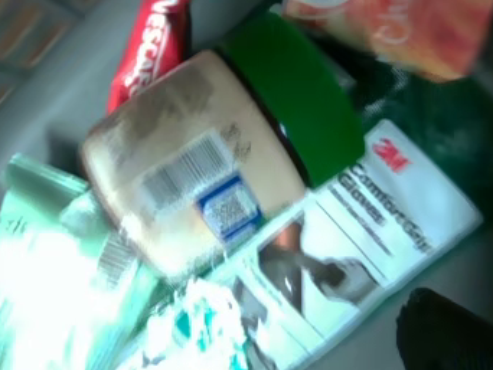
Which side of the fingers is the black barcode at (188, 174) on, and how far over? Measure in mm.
right: 3mm

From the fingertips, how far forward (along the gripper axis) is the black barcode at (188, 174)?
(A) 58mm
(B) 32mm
A

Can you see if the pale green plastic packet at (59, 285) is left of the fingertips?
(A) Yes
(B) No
A

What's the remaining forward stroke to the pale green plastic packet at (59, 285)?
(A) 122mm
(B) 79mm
B

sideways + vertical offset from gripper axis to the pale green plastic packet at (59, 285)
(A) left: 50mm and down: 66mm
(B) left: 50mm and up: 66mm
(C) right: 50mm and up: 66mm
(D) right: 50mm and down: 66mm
A

